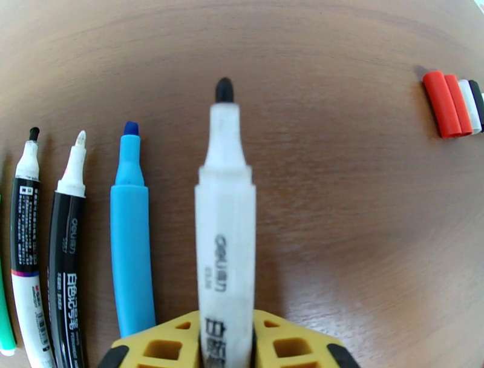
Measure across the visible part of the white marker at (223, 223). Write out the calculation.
Actual size: about 1.3 cm
Opposite edges: (196, 223), (255, 223)
Apparent size = 255 - 196 = 59 px
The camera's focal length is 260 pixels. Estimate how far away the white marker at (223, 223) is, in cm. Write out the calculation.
Depth = focal length * actual size / apparent size = 260 * 1.3 / 59 = 5.7 cm
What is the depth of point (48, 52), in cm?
10.2
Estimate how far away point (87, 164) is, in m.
0.096
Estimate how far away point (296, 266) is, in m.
0.095
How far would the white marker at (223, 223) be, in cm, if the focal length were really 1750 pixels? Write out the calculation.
Depth = focal length * actual size / apparent size = 1750 * 1.3 / 59 = 38.6 cm
